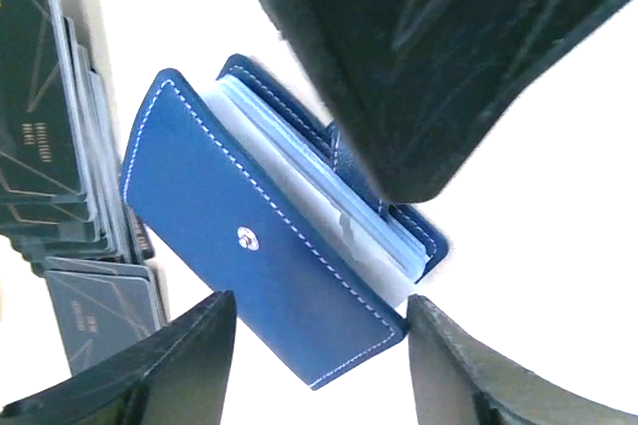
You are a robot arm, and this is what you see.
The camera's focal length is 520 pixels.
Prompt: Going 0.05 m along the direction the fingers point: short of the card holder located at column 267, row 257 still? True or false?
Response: False

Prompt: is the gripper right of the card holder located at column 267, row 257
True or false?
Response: True

